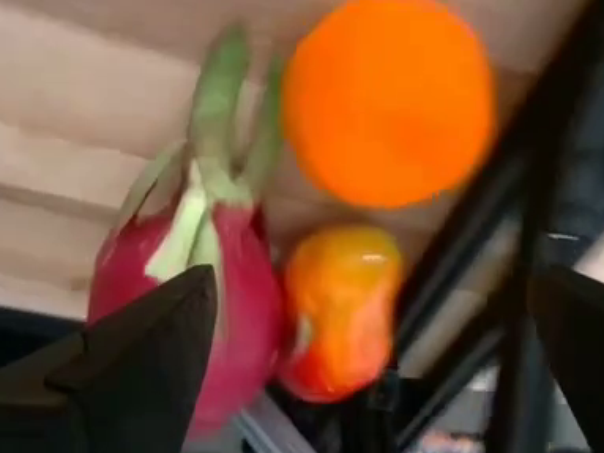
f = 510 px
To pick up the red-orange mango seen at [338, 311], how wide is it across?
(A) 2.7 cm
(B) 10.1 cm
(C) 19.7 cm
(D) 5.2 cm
(D) 5.2 cm

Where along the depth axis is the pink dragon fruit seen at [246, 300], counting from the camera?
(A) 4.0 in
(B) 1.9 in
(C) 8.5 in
(C) 8.5 in

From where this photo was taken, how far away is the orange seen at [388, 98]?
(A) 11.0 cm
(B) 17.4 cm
(B) 17.4 cm

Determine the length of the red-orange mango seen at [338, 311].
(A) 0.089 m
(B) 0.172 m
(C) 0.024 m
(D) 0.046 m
(A) 0.089 m

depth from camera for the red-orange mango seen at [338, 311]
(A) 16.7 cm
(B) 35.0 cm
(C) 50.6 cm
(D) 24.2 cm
(D) 24.2 cm

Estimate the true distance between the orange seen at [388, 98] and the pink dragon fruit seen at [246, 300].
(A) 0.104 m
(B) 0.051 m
(A) 0.104 m

